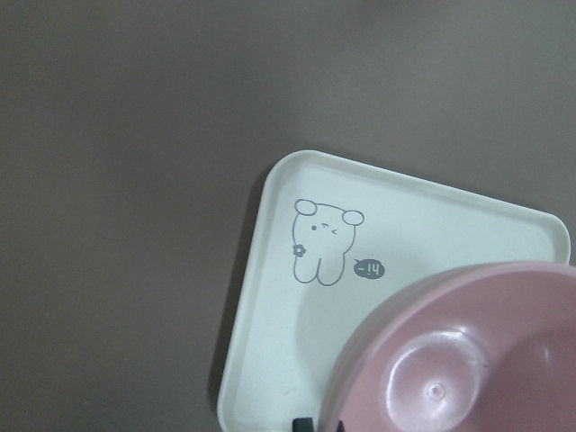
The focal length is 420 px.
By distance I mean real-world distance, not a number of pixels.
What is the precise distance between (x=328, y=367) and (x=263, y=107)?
0.661 ft

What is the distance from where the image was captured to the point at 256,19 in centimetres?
29.8

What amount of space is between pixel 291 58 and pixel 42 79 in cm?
16.5

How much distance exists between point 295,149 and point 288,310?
120 millimetres

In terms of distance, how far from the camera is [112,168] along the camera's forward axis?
0.273 meters

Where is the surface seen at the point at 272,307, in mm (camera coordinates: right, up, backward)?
(-12, -65, -307)

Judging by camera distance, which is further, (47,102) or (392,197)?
(392,197)

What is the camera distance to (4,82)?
0.251m

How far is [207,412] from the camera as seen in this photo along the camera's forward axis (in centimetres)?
29.8

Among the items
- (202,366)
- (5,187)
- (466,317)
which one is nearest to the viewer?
(466,317)

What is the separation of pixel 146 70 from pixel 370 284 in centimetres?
22.6

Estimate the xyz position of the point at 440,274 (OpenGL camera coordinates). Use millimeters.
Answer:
(74, -27, -203)

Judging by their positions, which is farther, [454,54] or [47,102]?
[454,54]

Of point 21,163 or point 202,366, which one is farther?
point 202,366

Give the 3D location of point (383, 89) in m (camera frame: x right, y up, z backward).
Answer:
(0.076, 0.103, -0.333)

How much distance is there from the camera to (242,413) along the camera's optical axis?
0.990 feet

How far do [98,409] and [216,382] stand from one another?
3.08 inches

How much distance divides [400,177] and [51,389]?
0.945ft

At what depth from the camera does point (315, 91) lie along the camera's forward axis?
315mm

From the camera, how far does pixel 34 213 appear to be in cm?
26.0

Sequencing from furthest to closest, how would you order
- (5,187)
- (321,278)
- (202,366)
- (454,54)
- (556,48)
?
(556,48) → (454,54) → (321,278) → (202,366) → (5,187)

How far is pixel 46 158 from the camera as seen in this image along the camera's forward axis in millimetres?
260

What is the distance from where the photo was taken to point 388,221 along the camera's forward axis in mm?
335
